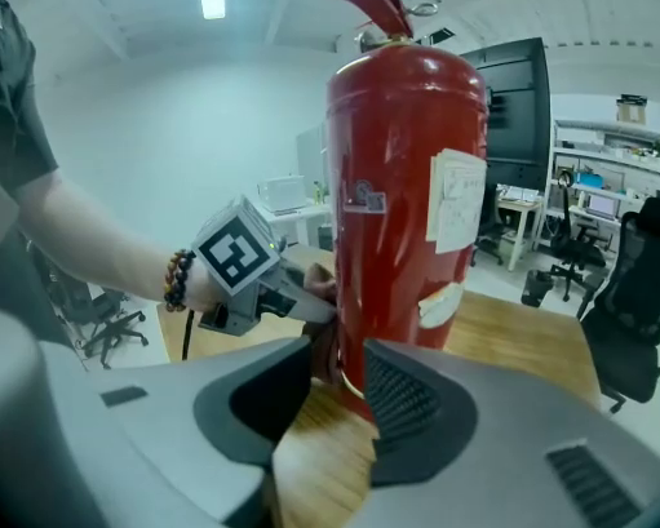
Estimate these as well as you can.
How far does the point at [381, 359] sit from the extinguisher @ [407, 208], in meters? Answer in a sentence.
The distance from the extinguisher @ [407, 208] to the point at [381, 359] is 0.082 metres.
How far does the point at [375, 372] sit from the point at [295, 105], in meters? Answer in a sentence.
The distance from the point at [295, 105] to the point at [375, 372] is 2.650 metres.
How far does the point at [513, 280] sit from the point at [381, 358], in meters? Answer in a sentence.
The distance from the point at [381, 358] to the point at [513, 280] is 2.316 metres.
How far does the point at [217, 275] sit from the point at [323, 218], in meters? Answer in a sentence.
The distance from the point at [323, 218] to the point at [217, 275] is 1.955 metres.
Find the depth of the point at [513, 280]. (Unit: meters) Answer in a sentence.
The distance between the lens and the point at [513, 280] is 1.526 metres.
Which of these is closer to the viewer: the point at [295, 105] or the point at [381, 358]? Answer in a sentence.
Of the point at [381, 358] and the point at [295, 105], the one nearer the lens is the point at [381, 358].
Which one is more in the foreground, the extinguisher @ [407, 208] or the point at [217, 275]? Answer in a sentence.
Looking at the extinguisher @ [407, 208] and the point at [217, 275], the camera sits closer to the extinguisher @ [407, 208].
In this photo, does the point at [381, 359] lie less than 0.071 metres from the point the shot was taken from? Answer yes or no.
no
